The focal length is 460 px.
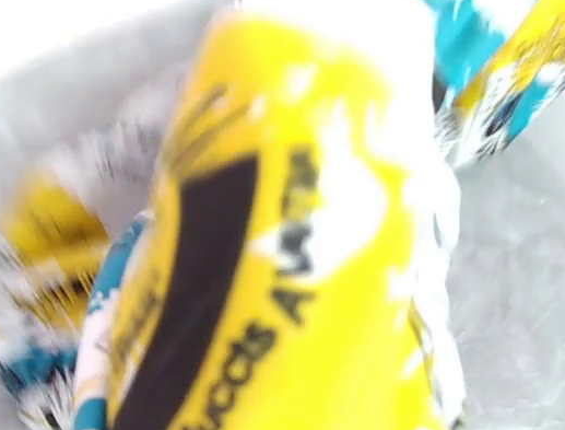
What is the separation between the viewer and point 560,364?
0.347 meters

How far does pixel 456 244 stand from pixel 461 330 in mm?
86

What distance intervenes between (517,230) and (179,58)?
1.300 feet

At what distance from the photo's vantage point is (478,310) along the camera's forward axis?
35.9 cm

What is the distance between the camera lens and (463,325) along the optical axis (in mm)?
346

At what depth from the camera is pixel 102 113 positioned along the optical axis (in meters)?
0.388

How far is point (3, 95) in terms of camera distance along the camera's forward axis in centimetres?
37.6

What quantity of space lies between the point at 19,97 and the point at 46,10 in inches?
4.29

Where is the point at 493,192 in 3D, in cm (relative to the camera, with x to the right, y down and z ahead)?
(22.9, -2.8, 45.8)

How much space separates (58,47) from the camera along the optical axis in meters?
0.435

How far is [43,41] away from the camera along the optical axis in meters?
0.424

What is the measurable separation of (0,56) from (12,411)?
1.189 feet

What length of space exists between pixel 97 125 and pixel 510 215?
0.418 metres

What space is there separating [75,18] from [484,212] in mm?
481

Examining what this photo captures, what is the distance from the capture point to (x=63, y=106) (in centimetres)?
38.4

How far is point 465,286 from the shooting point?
0.370 metres

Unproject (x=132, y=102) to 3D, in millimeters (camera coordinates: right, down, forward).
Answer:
(-132, -103, 391)

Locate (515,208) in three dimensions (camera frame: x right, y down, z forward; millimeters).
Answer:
(255, -11, 453)
